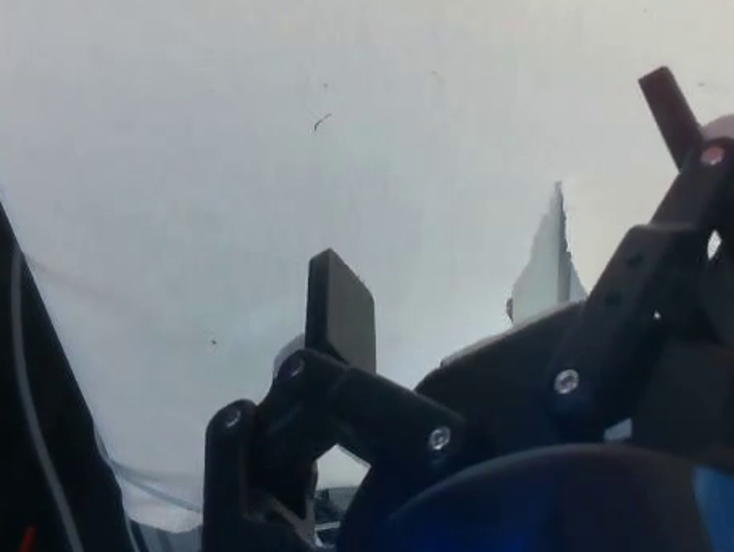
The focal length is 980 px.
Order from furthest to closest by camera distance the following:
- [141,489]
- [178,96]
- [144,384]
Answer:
[141,489]
[144,384]
[178,96]

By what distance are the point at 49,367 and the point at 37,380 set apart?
21 millimetres

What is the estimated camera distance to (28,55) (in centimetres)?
60.2

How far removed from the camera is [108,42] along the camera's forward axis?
0.59 m

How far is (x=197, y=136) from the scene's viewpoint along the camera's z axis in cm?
62.7

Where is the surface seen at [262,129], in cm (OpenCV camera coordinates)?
(-6.5, -9.1, 61.9)

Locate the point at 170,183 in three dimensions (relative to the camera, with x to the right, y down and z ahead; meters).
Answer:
(-0.129, -0.061, 0.651)

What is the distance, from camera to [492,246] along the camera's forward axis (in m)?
0.66

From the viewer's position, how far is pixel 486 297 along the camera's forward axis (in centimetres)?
68.8

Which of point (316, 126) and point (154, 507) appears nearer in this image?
point (316, 126)

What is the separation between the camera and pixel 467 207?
64.1 centimetres

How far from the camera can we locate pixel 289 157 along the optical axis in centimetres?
63.0

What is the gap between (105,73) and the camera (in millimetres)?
604

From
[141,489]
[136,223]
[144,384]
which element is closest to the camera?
[136,223]

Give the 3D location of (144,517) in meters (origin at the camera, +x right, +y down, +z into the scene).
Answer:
(-0.200, 0.217, 0.878)

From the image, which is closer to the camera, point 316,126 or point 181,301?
point 316,126

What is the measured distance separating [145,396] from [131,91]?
27.3 centimetres

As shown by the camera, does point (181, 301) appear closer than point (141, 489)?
Yes

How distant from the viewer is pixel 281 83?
59.7 centimetres

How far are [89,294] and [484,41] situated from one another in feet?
1.12

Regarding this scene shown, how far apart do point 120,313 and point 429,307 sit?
0.23m

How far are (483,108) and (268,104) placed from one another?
0.13 meters

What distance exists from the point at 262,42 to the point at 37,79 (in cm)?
14.4
